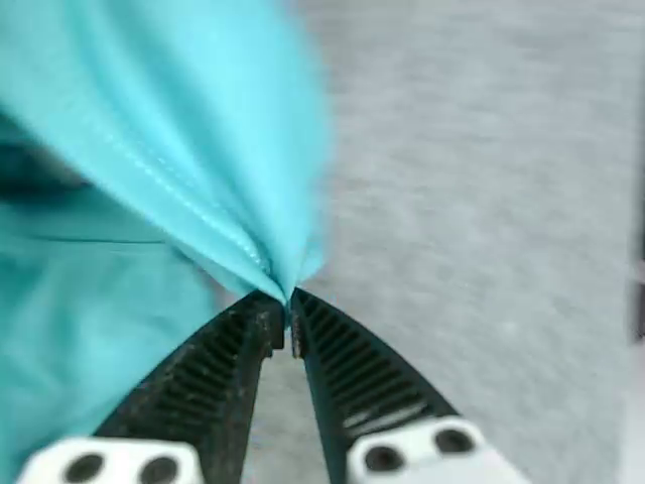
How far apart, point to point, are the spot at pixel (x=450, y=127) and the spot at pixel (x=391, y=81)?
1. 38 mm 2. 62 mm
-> 1
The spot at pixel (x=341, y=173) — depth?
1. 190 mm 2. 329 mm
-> 1
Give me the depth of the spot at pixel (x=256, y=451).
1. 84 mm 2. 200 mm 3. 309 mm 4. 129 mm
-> 2
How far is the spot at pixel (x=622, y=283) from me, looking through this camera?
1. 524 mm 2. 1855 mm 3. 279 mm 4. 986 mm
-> 3
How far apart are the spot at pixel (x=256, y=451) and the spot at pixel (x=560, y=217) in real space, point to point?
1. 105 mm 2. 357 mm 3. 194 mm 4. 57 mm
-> 3
